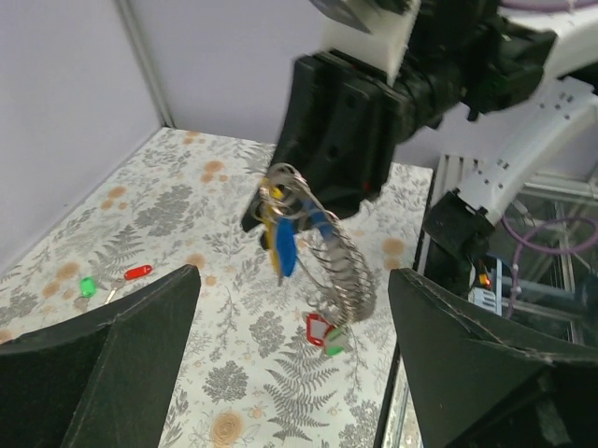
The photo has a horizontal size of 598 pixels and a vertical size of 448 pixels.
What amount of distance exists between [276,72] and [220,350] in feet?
1.952

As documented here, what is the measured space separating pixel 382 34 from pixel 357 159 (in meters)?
0.073

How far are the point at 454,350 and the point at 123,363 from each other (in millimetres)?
81

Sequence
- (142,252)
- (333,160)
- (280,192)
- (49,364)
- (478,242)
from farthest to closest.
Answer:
(142,252), (478,242), (333,160), (280,192), (49,364)

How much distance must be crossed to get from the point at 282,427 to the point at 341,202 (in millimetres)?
342

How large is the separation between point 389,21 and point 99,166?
828mm

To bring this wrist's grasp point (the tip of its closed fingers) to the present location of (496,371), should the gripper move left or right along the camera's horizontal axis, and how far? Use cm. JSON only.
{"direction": "right", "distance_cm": 4.2}

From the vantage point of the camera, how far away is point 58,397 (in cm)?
6.4

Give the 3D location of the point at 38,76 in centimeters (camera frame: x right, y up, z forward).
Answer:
(-49.1, 28.7, 67.1)

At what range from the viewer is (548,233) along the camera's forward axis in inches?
26.30

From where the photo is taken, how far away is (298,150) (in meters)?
0.246

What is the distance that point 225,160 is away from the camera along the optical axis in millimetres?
856

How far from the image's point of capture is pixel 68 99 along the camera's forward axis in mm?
736

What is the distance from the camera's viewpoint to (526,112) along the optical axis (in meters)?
0.692

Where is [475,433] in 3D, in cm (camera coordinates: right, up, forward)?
(3.9, -4.6, 8.0)

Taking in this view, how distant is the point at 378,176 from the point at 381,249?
0.401 meters

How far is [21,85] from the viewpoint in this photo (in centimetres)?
64.7

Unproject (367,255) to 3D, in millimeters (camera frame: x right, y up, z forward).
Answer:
(116, -46, 636)

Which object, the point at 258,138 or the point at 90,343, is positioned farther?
the point at 258,138

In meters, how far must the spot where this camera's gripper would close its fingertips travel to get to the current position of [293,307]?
0.440

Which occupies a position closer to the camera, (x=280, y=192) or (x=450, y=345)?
(x=450, y=345)

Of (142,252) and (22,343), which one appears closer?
(22,343)

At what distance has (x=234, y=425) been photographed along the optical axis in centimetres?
46.6

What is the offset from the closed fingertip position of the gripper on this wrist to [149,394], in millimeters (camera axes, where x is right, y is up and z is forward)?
(-39, -28, -48)

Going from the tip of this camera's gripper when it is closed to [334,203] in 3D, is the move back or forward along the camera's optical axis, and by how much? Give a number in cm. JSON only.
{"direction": "forward", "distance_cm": 10.8}

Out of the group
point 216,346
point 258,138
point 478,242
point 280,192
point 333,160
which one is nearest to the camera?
point 280,192

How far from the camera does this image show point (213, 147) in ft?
2.932
